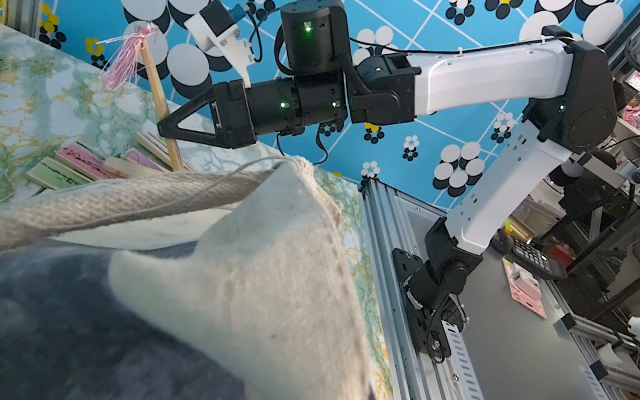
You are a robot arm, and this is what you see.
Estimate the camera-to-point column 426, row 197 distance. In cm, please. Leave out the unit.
92.0

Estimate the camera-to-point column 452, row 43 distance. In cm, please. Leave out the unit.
71.0

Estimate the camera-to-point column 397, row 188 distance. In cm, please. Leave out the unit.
90.3

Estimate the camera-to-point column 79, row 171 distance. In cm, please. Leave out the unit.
49.3

